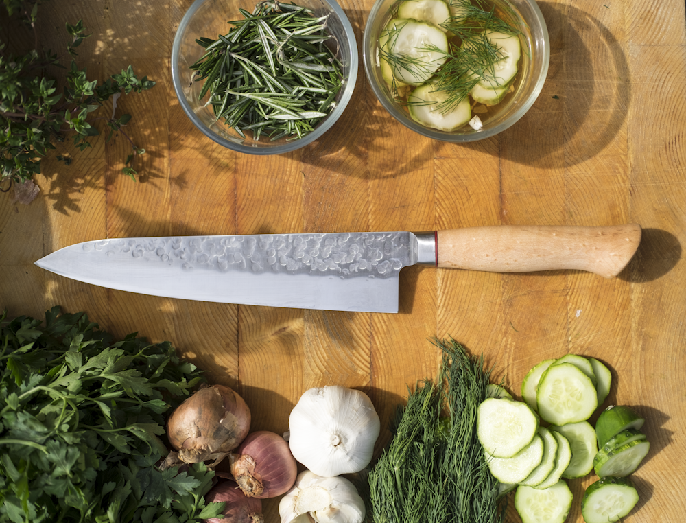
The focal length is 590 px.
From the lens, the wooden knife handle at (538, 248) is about 34.9 cm away.
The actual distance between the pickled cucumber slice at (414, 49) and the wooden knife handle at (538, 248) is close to 13.7 cm.
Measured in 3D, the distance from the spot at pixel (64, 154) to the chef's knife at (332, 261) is 18.7 cm.
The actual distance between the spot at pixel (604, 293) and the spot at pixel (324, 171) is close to 19.6 cm.
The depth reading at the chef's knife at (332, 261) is 35.7 cm.
